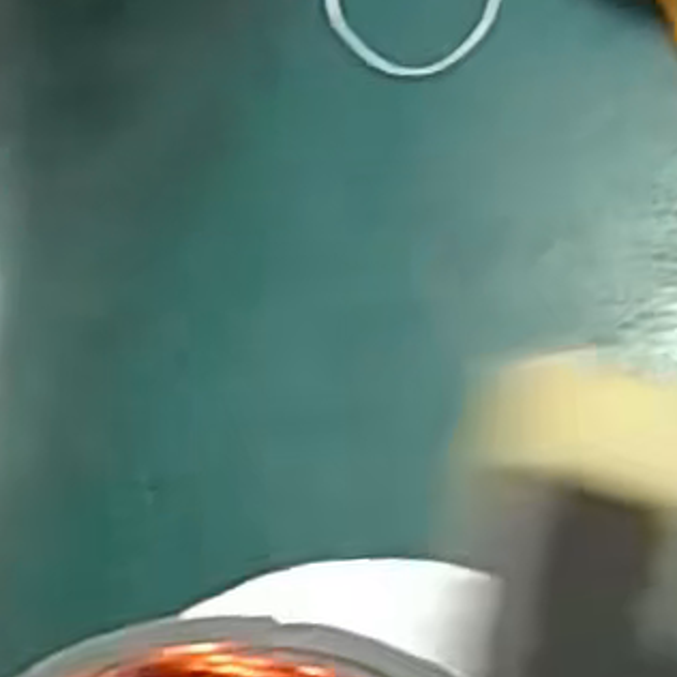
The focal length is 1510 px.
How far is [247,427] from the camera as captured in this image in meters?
0.475

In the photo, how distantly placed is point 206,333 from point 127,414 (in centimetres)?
3.5

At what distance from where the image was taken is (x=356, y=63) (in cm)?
50.7

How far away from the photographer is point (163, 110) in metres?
0.510

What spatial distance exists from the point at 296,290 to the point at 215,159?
0.179 feet

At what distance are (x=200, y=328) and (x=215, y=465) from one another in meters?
0.044

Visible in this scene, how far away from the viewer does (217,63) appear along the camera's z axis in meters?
0.511

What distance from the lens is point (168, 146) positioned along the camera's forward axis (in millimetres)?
507

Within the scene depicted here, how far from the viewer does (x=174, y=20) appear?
20.27 inches

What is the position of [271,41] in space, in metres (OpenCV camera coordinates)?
(-0.023, -0.100, 0.511)

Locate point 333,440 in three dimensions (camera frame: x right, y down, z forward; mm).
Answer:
(-1, 32, 472)

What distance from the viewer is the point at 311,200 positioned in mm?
494

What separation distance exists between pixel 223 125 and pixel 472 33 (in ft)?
0.293

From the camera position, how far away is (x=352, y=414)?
47.2 cm

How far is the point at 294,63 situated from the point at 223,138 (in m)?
0.035

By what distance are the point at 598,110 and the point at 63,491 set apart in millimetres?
211

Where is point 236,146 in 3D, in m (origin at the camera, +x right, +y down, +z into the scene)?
(-0.034, -0.064, 0.504)

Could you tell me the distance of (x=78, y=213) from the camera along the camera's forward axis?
1.649 feet
